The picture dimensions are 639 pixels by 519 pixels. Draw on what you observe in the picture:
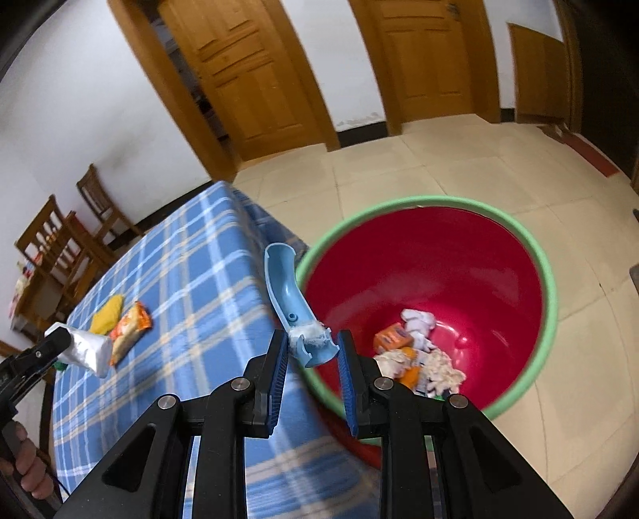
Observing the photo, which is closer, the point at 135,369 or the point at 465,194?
the point at 135,369

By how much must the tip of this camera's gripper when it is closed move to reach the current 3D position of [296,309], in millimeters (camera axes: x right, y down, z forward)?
(-11, -15, 14)

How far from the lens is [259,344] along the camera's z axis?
0.174 meters

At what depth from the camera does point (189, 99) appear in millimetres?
1291

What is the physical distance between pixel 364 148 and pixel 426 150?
41.4 centimetres

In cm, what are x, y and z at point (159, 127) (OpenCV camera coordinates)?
(-110.0, -104.3, 128.1)

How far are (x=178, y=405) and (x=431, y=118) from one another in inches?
83.75

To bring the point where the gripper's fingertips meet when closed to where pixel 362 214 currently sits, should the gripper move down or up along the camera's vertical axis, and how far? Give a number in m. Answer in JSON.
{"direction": "up", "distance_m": 0.103}

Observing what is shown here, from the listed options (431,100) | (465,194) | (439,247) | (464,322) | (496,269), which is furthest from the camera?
(431,100)

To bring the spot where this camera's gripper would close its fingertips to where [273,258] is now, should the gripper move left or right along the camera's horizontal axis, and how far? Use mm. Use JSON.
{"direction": "left", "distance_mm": 28}

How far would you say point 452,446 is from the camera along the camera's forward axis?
50mm

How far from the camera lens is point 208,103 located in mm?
1717

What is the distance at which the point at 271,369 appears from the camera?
3.43 inches

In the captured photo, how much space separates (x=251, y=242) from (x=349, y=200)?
0.938 m

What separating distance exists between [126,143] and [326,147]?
1.565 m

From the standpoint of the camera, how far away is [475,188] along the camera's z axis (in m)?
0.932

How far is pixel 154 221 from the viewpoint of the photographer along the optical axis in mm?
1939

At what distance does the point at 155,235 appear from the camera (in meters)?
0.388

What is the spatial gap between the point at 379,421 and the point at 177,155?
1994mm

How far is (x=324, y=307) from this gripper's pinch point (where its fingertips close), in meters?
0.148

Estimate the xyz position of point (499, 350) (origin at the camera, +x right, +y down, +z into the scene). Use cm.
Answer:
(24.2, 10.0, 24.4)

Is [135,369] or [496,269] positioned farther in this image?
[496,269]

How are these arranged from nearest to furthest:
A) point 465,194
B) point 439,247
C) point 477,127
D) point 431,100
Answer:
point 439,247 → point 465,194 → point 477,127 → point 431,100

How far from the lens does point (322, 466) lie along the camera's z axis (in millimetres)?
108

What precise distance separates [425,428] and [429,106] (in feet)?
6.829

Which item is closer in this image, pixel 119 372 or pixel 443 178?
pixel 119 372

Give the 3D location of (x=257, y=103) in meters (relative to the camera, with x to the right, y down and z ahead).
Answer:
(-0.422, -1.282, 1.504)
